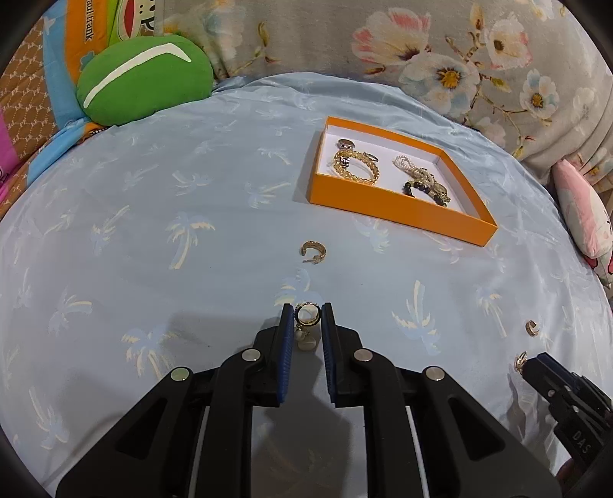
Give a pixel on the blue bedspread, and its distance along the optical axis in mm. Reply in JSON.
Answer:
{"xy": [153, 230], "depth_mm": 164}

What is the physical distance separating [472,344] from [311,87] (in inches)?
21.92

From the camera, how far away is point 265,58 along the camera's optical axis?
0.45 m

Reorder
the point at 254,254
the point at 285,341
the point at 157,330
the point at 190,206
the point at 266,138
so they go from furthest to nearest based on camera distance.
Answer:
the point at 266,138 > the point at 190,206 > the point at 254,254 > the point at 157,330 > the point at 285,341

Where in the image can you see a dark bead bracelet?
[422,188]

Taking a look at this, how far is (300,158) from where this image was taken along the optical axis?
275 mm

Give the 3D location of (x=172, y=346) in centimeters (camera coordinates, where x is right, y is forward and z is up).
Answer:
(-7.6, 11.0, -5.6)

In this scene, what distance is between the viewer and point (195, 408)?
56mm

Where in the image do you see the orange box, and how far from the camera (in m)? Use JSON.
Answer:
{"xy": [402, 215], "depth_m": 0.205}

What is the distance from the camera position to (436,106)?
480 mm

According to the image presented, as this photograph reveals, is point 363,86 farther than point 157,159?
Yes

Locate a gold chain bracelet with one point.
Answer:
[356, 167]

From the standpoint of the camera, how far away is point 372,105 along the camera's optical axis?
0.44m

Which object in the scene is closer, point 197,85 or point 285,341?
point 285,341

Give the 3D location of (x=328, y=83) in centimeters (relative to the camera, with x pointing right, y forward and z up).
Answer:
(5.0, 43.8, 37.5)

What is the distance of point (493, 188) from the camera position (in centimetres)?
33.4

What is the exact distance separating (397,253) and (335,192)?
0.245ft

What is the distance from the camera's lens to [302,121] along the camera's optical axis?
375 millimetres

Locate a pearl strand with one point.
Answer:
(408,165)

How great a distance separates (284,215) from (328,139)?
0.20 m

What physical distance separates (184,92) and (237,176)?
0.38 meters

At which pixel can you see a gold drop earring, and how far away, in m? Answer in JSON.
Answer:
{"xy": [307, 316], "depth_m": 0.116}

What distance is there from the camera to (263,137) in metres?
0.31
